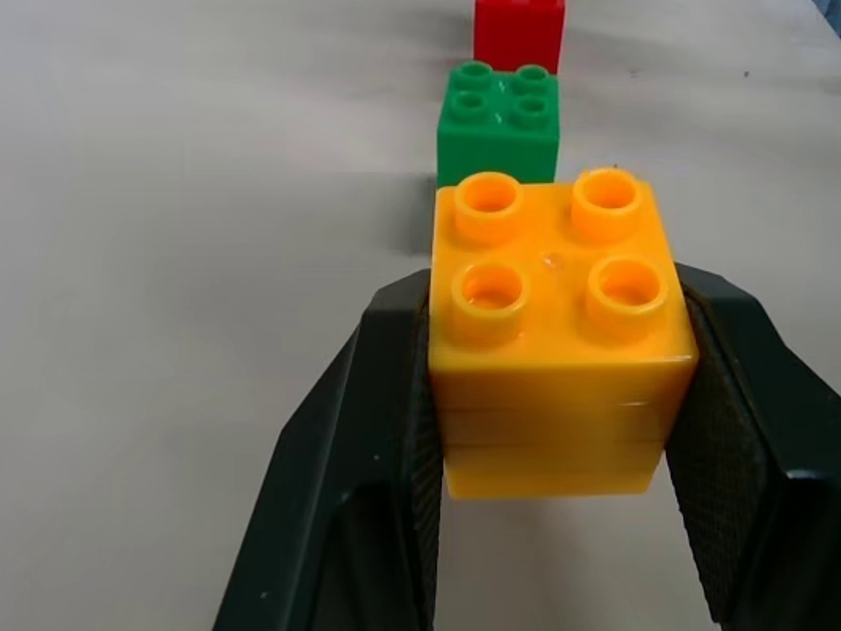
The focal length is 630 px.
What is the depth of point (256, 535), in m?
0.058
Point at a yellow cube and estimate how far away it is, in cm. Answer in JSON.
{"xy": [554, 332], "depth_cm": 7.5}
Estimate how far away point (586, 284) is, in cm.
8.0
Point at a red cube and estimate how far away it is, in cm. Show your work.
Pixel: (519, 13)
Edge pixels: (476, 13), (564, 19)
Span in pixels = sqrt((564 - 476)^2 + (19 - 13)^2) = 88 px
Actual span: about 3.1 cm
Distance from the camera = focal length * actual span / span in pixels = 630 * 3.1 / 88 = 22.2 cm
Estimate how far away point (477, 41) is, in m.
0.225
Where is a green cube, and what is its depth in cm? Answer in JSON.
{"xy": [497, 123], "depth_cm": 16.5}
